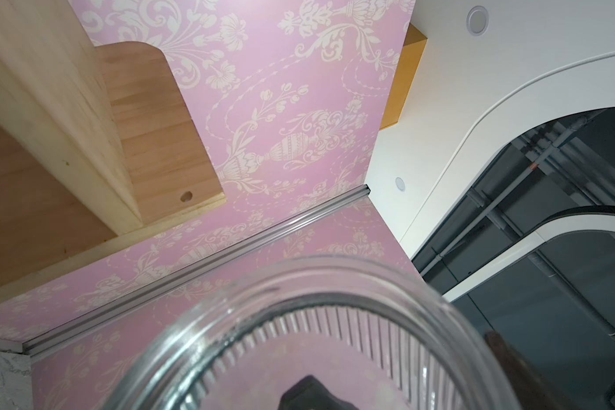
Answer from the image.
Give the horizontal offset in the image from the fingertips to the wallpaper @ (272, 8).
left: 9.9 cm

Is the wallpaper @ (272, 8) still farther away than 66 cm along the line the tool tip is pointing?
no

